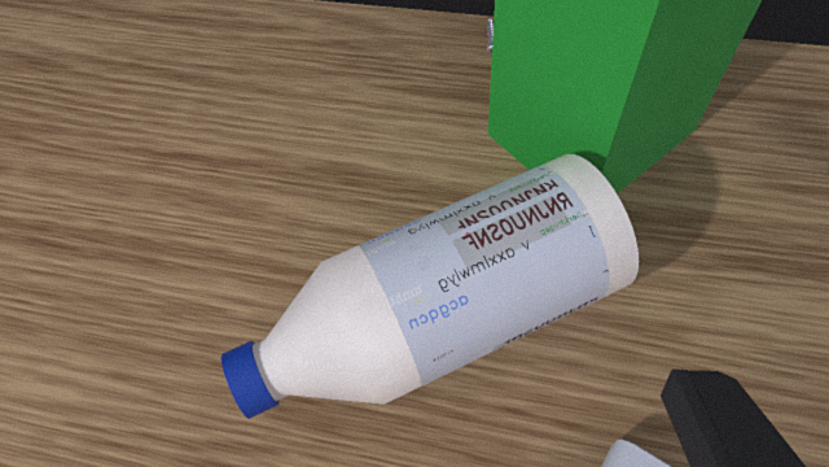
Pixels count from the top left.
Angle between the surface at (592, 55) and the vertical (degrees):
0
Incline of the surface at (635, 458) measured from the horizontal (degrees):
3
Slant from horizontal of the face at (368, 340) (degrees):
32
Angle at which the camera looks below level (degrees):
60
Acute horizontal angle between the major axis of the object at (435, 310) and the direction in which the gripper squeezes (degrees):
26
